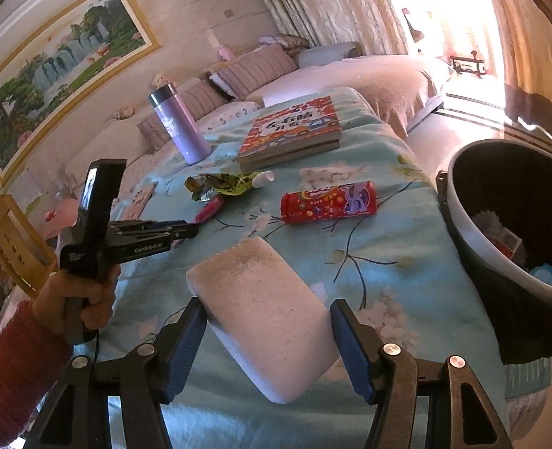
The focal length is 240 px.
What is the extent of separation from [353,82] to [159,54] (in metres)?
1.820

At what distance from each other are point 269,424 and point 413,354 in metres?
0.095

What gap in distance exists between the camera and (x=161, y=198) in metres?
0.450

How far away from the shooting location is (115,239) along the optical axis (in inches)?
7.83

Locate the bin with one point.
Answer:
[497, 267]

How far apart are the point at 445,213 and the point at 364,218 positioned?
0.074 metres

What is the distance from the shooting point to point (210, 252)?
0.859 ft

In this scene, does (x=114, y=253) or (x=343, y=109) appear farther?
(x=343, y=109)

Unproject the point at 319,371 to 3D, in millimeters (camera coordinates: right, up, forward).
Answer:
(21, -66, 94)

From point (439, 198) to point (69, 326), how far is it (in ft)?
1.320

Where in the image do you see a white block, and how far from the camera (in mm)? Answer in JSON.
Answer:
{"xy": [261, 318], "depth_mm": 102}

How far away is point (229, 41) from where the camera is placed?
1923 millimetres

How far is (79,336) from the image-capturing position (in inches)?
7.33

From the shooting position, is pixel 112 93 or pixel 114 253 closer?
pixel 114 253

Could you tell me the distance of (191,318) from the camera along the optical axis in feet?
0.292

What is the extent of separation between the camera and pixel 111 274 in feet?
0.705

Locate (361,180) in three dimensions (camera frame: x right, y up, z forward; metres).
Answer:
(0.093, 0.048, 0.248)

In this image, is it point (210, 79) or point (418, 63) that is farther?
point (210, 79)

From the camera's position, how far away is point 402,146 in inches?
10.50
